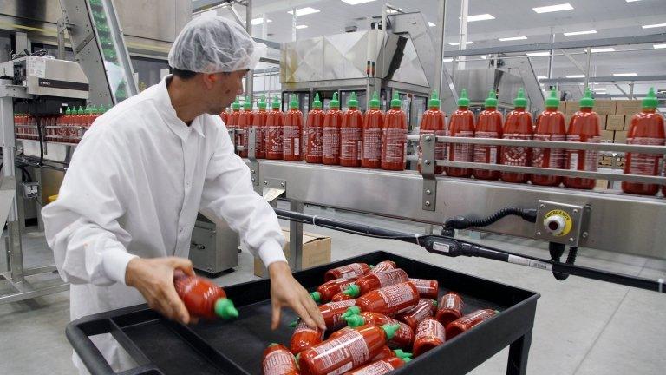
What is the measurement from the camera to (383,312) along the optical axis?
1166 millimetres

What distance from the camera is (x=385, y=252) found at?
1.65 m

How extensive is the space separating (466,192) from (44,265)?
3.86 m

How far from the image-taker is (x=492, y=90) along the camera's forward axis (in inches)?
47.6

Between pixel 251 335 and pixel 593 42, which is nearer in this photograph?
pixel 251 335

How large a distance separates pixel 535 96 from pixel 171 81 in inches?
280

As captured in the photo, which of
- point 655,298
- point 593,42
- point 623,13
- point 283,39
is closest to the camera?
point 655,298

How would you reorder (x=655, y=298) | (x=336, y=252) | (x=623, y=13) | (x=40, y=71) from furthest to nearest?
(x=623, y=13)
(x=336, y=252)
(x=655, y=298)
(x=40, y=71)

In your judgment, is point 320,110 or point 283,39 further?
point 283,39

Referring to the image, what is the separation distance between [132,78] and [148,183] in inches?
120

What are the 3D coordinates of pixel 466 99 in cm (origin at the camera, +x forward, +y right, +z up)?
(132, 41, 27)

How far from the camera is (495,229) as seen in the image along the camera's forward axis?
3.89 ft

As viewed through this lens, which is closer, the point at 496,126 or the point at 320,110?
the point at 496,126

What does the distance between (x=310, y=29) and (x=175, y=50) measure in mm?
10856

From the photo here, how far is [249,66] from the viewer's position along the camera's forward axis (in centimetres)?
132

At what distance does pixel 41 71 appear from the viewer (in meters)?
2.84

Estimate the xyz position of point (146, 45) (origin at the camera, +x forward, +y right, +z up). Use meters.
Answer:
(5.74, -2.49, 1.90)

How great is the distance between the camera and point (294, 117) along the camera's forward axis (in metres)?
1.72

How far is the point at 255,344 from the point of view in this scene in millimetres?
1060

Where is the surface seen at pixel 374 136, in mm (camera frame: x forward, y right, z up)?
(1482, 142, 175)

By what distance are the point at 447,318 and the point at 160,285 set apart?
76 centimetres

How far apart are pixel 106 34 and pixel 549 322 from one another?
438 centimetres

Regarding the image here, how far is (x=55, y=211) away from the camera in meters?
1.07
